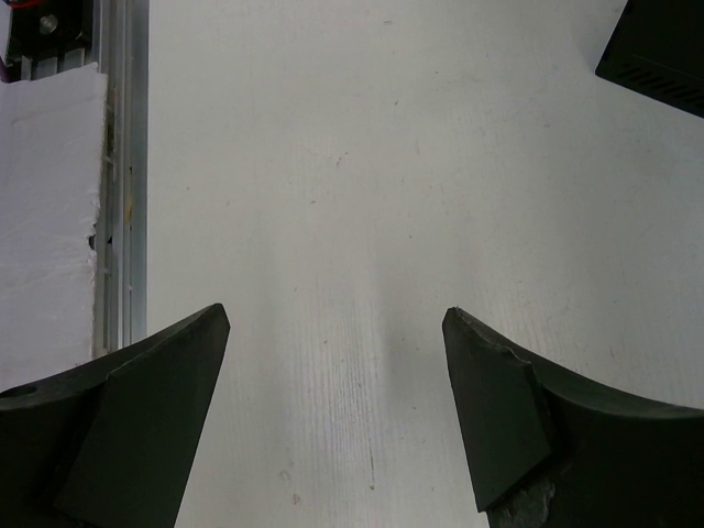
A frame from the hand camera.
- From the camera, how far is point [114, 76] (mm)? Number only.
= 383
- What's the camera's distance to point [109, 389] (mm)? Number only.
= 79
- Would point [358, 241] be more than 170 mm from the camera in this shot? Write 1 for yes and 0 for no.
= 1
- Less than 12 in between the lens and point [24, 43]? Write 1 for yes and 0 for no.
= 0
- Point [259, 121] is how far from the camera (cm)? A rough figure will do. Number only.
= 32
